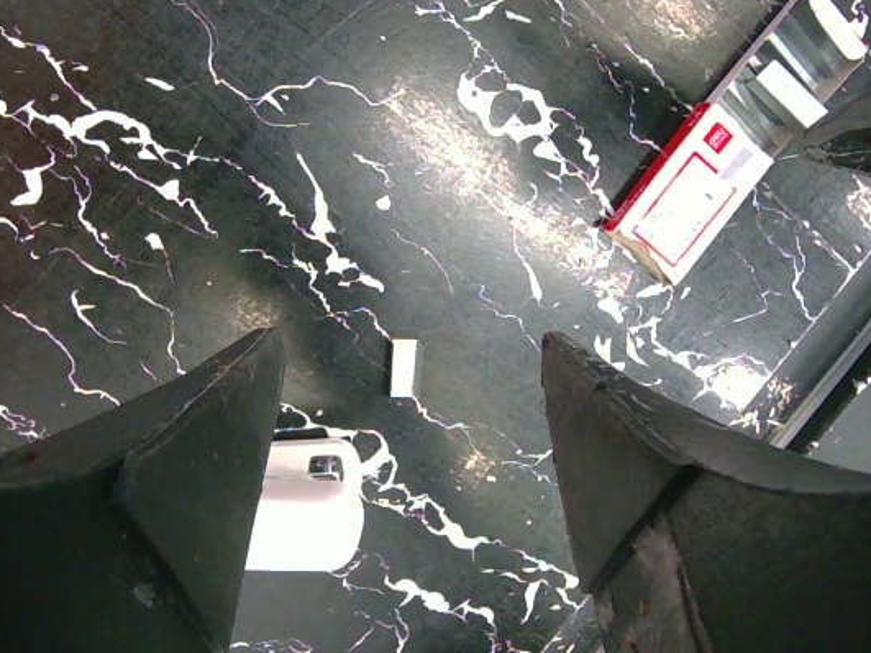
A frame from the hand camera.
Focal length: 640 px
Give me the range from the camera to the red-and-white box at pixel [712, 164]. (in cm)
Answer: ~27 cm
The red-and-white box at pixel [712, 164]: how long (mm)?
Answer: ~69 mm
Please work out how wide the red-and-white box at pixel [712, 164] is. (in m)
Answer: ~0.04 m
